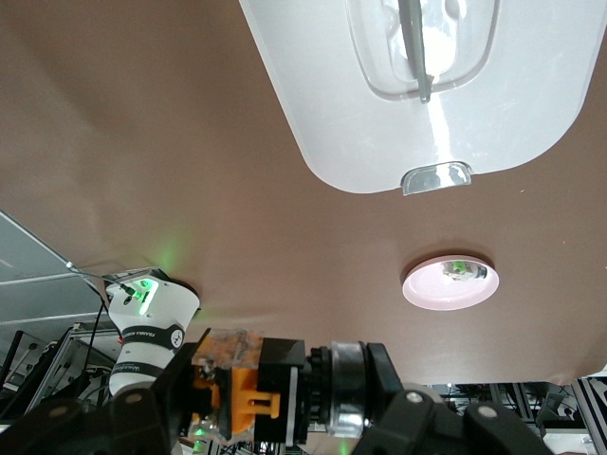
farthest of the pink plate seen at (450,282) and the box lid seen at (379,114)	The pink plate
depth at point (300,126)	0.325 m
greater camera distance (point (376,84), point (252,146))	Point (252,146)
closest between point (524,180) and point (159,405)	Point (159,405)
point (488,315) distance to camera	0.846 m
